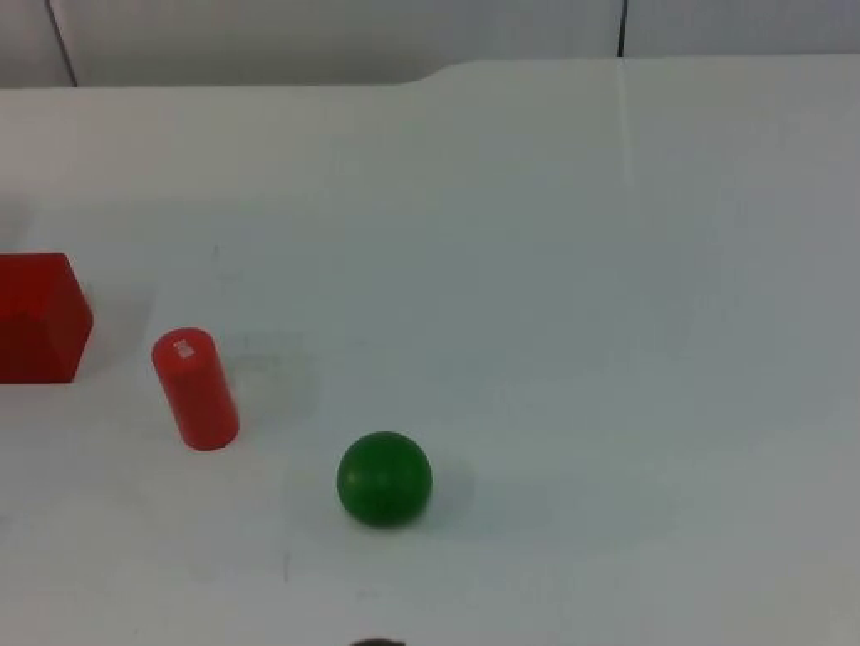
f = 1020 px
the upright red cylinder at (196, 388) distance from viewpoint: 0.476 m
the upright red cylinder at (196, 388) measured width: 0.028 m
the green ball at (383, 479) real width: 0.043 m
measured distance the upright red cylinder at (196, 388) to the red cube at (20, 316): 0.105 m
